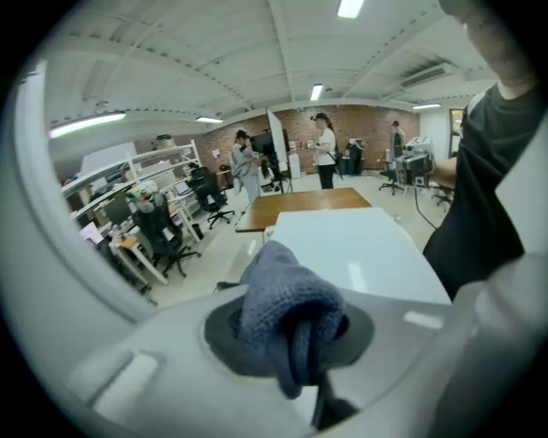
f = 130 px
the point at (x=264, y=103) z distance from camera = 137.5 in
the bunched cloth @ (x=287, y=299) camera distance = 2.5 in
the bunched cloth @ (x=287, y=299) to the point at (x=369, y=232) straight line = 10.2 in
